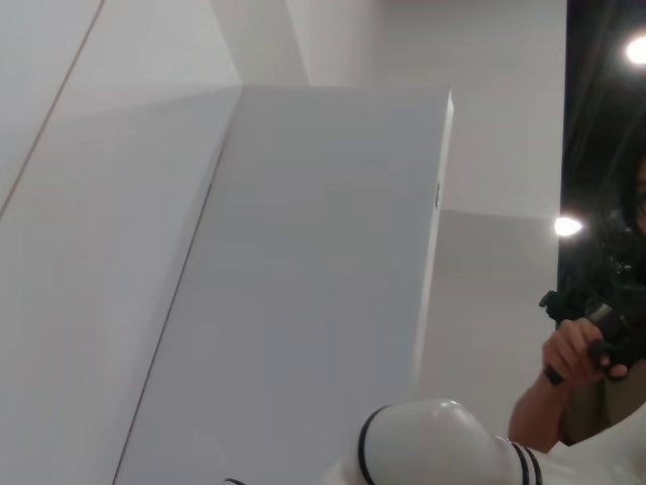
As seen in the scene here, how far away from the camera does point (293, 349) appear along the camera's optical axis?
34.80 inches

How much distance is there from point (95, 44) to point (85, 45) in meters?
0.019

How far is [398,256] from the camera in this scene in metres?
0.935

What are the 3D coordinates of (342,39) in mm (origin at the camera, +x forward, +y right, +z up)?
(2066, 88, 688)

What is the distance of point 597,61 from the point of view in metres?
4.036

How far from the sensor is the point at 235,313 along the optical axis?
932mm

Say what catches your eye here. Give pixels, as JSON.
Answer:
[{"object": "person", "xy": [596, 334]}]

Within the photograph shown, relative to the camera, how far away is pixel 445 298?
2.036 meters

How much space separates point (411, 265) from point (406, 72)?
1810 millimetres

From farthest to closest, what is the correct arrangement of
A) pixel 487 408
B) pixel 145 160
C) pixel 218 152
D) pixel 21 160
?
pixel 487 408, pixel 218 152, pixel 145 160, pixel 21 160

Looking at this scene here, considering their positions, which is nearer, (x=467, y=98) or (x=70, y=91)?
(x=70, y=91)

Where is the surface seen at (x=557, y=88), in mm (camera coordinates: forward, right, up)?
(2376, 924, 602)

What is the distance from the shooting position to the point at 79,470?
0.761 metres

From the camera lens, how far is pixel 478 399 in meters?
1.857

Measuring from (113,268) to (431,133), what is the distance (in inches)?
22.15

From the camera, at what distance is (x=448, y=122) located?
42.66 inches

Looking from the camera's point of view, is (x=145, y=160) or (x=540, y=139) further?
(x=540, y=139)

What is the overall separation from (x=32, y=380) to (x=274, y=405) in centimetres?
31.1
